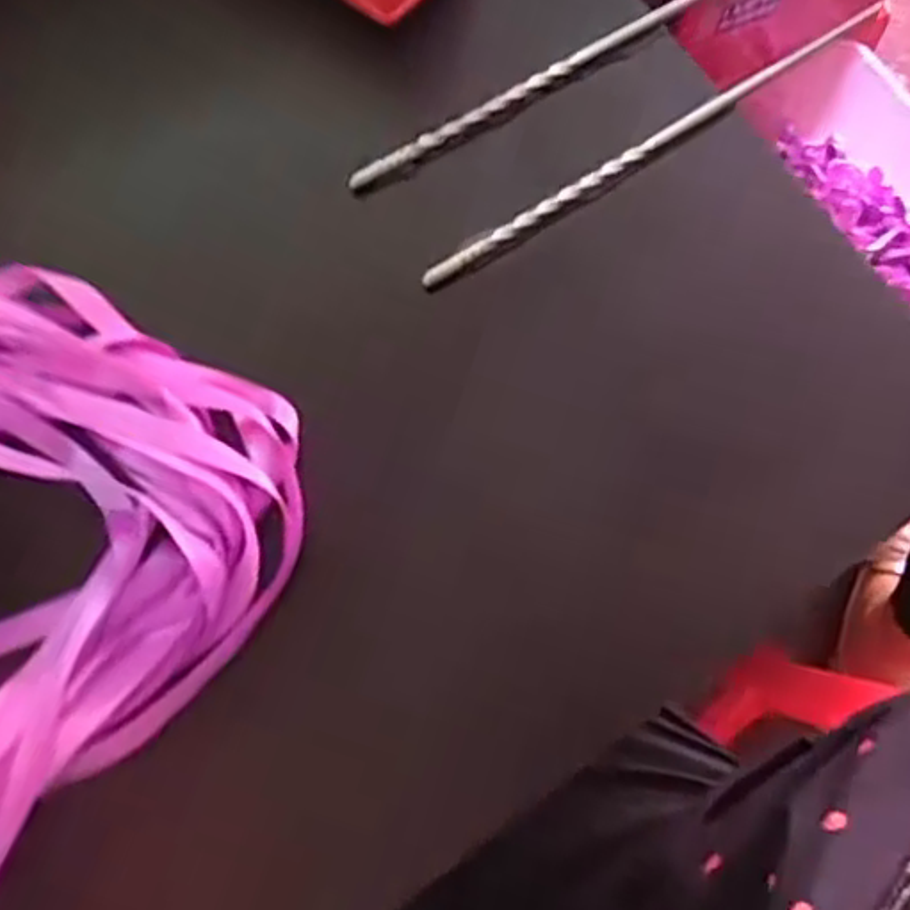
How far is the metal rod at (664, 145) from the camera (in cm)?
40.0
